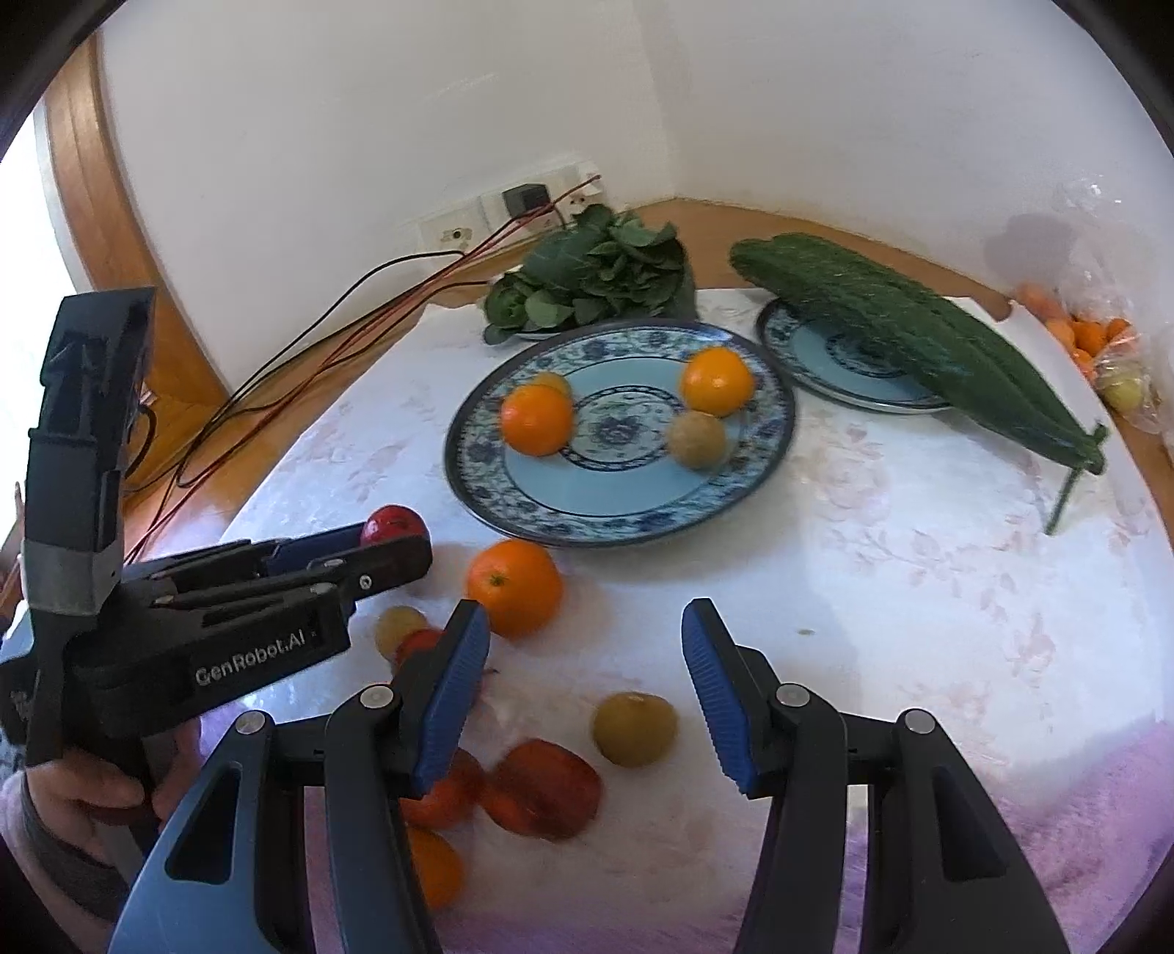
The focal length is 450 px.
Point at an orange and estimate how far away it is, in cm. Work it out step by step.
Pixel: (715, 379)
Edge pixels: (694, 354), (735, 411)
Size in pixels = √((735 − 694)² + (411 − 354)²) = 70 px
Real size ≈ 3.3 cm
Distance from the camera = focal length × real size / size in pixels = 450 × 3.3 / 70 = 21.2 cm
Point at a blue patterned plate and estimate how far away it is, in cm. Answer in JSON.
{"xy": [613, 488], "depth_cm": 19.8}
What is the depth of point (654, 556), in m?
0.174
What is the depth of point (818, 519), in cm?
16.7
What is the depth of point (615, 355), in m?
0.269
